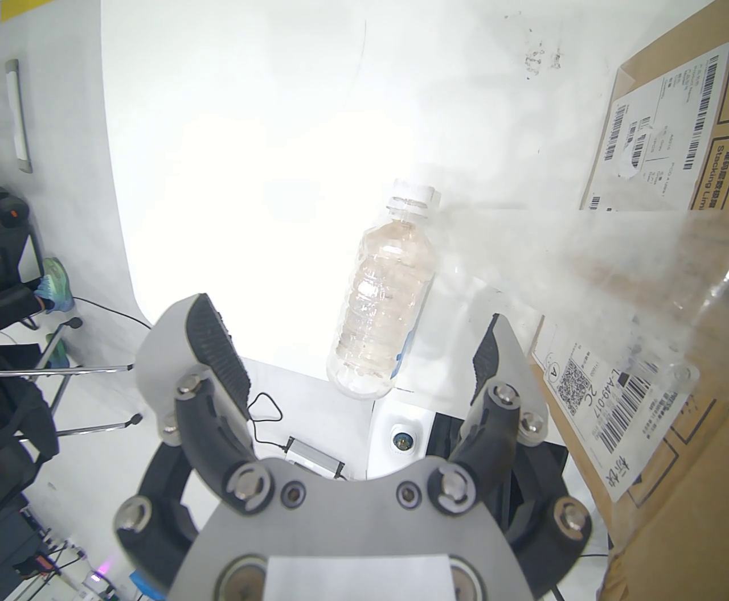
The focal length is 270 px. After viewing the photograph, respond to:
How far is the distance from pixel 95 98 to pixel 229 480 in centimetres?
150.0

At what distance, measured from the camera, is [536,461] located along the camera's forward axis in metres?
0.076

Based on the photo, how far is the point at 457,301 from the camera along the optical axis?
248 mm

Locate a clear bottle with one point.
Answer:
(393,268)

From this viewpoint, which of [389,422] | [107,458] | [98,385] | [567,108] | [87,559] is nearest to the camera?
[567,108]

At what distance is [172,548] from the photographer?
2.20 inches

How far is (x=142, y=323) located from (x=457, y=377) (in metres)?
1.481

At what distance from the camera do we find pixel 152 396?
8.5 centimetres

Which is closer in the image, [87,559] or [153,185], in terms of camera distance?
[153,185]

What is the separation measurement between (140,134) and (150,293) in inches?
7.34

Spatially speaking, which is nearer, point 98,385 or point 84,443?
point 98,385

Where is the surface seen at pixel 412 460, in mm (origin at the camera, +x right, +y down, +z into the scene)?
(137, 374, 638)

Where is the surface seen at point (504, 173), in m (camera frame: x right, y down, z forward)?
(0.114, -0.099, 0.202)

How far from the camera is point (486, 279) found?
234 mm

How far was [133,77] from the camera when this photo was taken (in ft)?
0.811

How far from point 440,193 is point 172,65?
10.80 inches

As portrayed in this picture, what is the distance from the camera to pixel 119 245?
3.700 ft

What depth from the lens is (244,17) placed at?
8.11 inches
